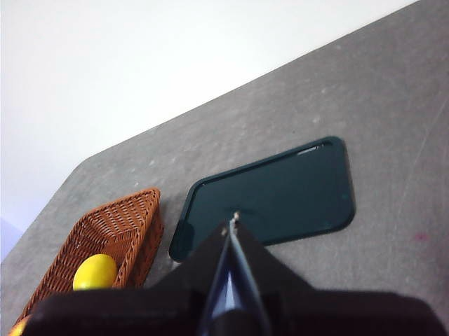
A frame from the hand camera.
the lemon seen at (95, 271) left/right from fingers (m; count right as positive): -0.187
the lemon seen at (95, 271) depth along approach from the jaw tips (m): 0.256
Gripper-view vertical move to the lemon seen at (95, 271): down
